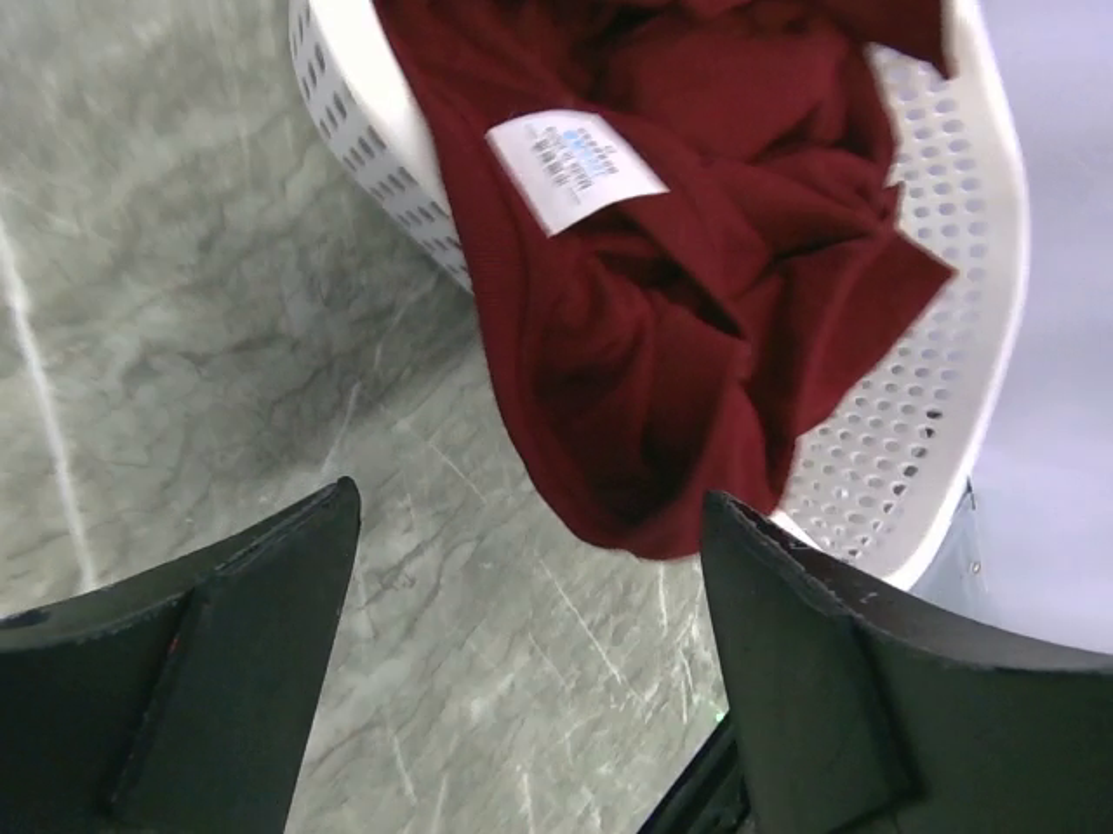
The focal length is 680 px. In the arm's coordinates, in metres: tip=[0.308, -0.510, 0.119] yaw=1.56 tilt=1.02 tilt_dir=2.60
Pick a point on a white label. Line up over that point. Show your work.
White label: pixel (566, 157)
Where the gripper would land: (345, 458)
Error right in the picture: about 0.013 m
Error up in the picture: about 0.079 m
Picture right, in the arm's axes = (cos(yaw), sin(yaw)) = (cos(1.56), sin(1.56)) = (0.011, 1.000)
Picture up, in the arm's axes = (-sin(yaw), cos(yaw)) = (-1.000, 0.011)
Move = error right * picture right + error up * picture up = 0.013 * (0.011, 1.000) + 0.079 * (-1.000, 0.011) = (-0.079, 0.014) m
New position = tip + move = (0.308, -0.510) + (-0.079, 0.014) = (0.229, -0.496) m
Distance to move = sqrt((-0.079)^2 + 0.014^2) = 0.080 m
Already lined up (within 0.02 m)? 0.080 >= 0.02, so no
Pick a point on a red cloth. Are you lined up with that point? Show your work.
Red cloth: pixel (673, 337)
Where the gripper would land: (345, 458)
Error right in the picture: about 0.044 m
Error up in the picture: about 0.038 m
Picture right, in the arm's axes = (cos(yaw), sin(yaw)) = (cos(1.56), sin(1.56)) = (0.011, 1.000)
Picture up, in the arm's axes = (-sin(yaw), cos(yaw)) = (-1.000, 0.011)
Move = error right * picture right + error up * picture up = 0.044 * (0.011, 1.000) + 0.038 * (-1.000, 0.011) = (-0.038, 0.044) m
New position = tip + move = (0.308, -0.510) + (-0.038, 0.044) = (0.270, -0.466) m
Distance to move = sqrt((-0.038)^2 + 0.044^2) = 0.058 m
Lined up (within 0.02 m)? 0.058 >= 0.02, so no
